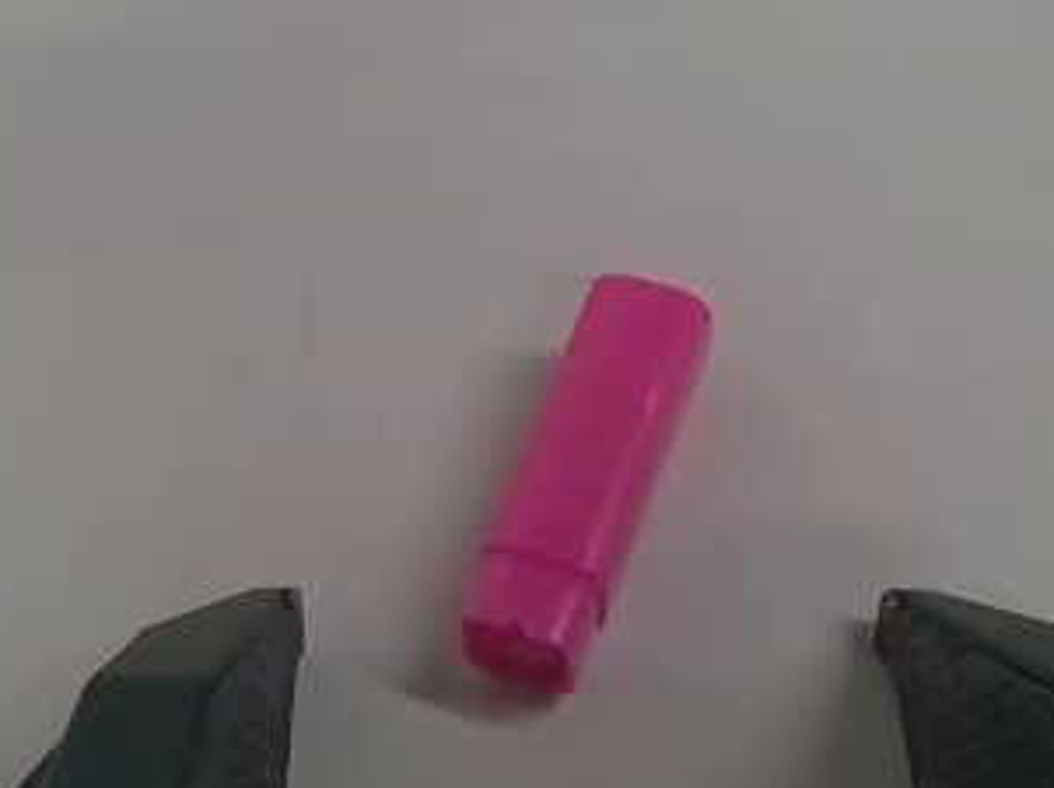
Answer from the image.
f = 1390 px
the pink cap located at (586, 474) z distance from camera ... 4 inches
